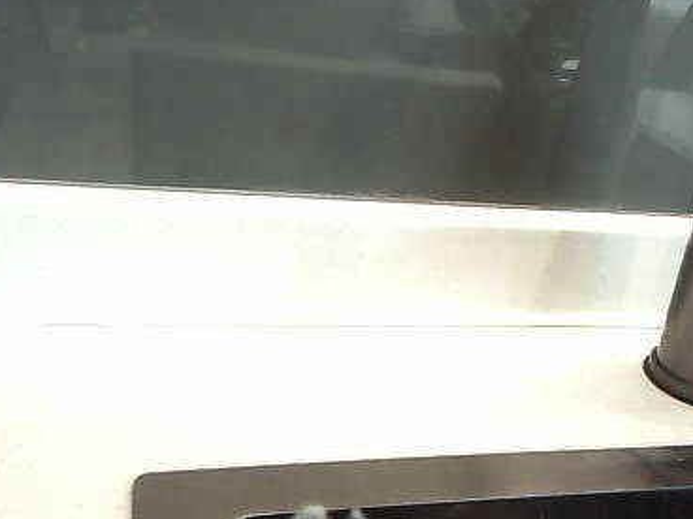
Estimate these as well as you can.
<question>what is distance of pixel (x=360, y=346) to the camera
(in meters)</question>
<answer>about 0.386 m</answer>
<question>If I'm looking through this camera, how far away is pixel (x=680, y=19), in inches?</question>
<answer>about 15.7 in</answer>
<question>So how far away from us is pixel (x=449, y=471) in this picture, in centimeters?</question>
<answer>about 29.7 cm</answer>
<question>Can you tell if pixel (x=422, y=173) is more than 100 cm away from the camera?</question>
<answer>no</answer>
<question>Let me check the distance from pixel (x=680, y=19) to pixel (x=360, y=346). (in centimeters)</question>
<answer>about 22.1 cm</answer>
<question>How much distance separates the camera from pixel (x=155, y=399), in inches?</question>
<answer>about 12.9 in</answer>
